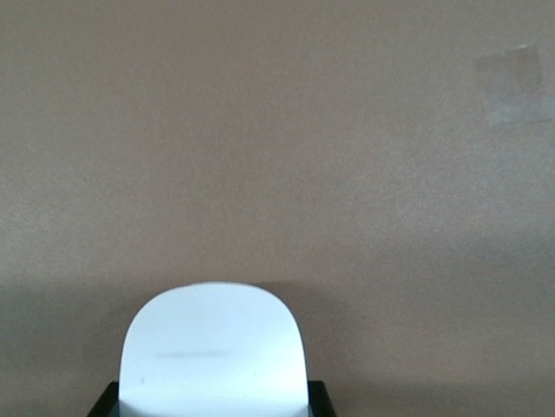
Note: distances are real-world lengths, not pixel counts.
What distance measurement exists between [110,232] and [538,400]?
166mm

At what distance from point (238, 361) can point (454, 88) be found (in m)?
0.12

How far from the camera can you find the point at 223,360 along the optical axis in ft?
0.47

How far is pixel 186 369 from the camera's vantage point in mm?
140

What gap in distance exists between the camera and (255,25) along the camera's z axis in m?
0.17

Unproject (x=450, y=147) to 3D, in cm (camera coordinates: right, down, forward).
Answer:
(6.3, -2.2, 17.3)

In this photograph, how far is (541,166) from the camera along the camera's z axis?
0.567 feet

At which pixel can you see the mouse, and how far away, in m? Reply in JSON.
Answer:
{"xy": [213, 348], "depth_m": 0.143}

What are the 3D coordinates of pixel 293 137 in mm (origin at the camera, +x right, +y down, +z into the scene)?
(6, -26, 172)

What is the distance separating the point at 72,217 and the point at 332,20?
12.1cm

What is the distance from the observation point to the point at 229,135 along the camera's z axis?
171mm

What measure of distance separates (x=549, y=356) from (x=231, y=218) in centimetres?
12.4

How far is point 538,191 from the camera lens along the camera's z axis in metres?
0.17

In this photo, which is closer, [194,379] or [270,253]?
[194,379]

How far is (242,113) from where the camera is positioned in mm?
172

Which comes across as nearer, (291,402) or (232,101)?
(291,402)

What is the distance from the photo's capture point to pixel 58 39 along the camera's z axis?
0.17 m
